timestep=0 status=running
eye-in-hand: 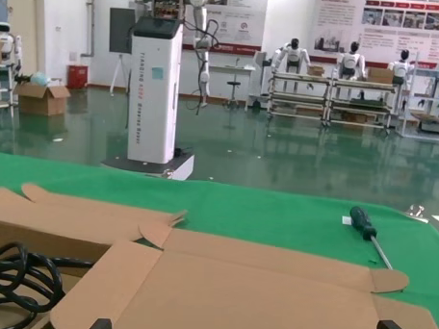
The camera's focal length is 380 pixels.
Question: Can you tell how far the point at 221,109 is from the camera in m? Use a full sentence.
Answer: The camera's distance to the point at 221,109 comes out to 6.31 metres.

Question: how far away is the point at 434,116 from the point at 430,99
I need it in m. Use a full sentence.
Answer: From the point at 430,99 to the point at 434,116 it is 0.26 metres.

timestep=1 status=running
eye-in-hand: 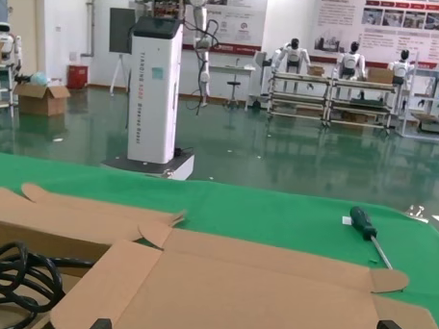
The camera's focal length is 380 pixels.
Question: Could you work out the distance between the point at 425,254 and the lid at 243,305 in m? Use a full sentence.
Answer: The distance of the point at 425,254 from the lid at 243,305 is about 0.38 metres.

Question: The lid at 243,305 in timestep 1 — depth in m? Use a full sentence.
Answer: The lid at 243,305 in timestep 1 lies at roughly 0.39 metres from the camera.

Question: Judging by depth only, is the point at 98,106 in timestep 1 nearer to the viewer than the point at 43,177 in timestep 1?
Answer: no

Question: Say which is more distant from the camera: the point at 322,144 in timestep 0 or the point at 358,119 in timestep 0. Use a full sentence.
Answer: Of the point at 322,144 in timestep 0 and the point at 358,119 in timestep 0, the one with the larger depth is the point at 358,119 in timestep 0.

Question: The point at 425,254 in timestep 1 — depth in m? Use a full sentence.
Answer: Looking through the camera, the point at 425,254 in timestep 1 is about 0.61 metres away.

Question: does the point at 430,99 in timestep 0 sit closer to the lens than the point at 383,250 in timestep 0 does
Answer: no

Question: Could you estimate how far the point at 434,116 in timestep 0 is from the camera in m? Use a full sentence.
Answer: From the lens, the point at 434,116 in timestep 0 is about 5.49 metres away.

